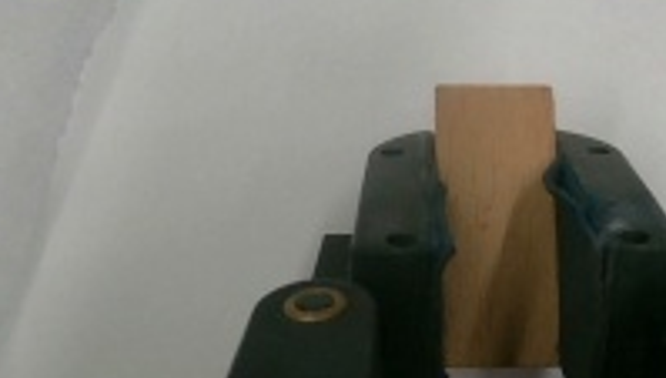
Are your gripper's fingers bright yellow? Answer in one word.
No

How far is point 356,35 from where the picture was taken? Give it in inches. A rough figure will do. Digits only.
5

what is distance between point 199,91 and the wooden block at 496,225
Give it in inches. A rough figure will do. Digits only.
2

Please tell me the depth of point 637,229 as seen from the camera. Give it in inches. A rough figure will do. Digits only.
3

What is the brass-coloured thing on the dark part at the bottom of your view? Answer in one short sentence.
It is a metal ring around a hole in the dark part.

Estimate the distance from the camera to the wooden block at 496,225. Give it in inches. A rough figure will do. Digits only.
4

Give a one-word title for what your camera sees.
Grasp

